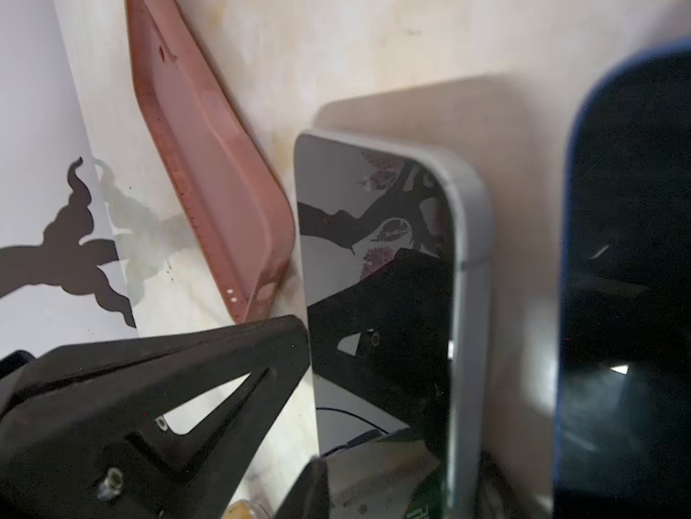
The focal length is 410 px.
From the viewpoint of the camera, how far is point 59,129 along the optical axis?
1.949ft

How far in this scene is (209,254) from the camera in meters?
0.211

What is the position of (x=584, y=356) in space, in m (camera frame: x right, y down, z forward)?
(0.037, 0.014, 0.058)

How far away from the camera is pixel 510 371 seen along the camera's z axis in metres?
0.079

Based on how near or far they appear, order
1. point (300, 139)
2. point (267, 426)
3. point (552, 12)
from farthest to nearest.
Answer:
point (267, 426), point (300, 139), point (552, 12)

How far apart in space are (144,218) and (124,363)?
0.885 ft

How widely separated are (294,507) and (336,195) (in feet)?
0.204

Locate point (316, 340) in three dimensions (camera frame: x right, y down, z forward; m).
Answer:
(-0.008, 0.022, 0.125)

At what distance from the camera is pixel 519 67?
62 millimetres

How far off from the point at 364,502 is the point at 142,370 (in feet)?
0.232

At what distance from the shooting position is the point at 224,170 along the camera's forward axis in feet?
0.606

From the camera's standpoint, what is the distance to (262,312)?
0.178 m

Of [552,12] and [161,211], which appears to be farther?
[161,211]

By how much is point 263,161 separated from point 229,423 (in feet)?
0.274

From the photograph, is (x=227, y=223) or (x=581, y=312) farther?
(x=227, y=223)

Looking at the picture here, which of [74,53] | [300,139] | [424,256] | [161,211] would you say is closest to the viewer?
[424,256]

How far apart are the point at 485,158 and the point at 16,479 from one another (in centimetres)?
12.5

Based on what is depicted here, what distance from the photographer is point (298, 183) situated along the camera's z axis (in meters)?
0.116

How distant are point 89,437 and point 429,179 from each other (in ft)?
0.341

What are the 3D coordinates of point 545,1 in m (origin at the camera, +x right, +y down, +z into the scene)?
(0.030, -0.035, 0.056)

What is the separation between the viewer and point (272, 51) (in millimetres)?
127

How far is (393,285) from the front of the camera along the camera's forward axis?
88 millimetres

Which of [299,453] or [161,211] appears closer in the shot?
[299,453]
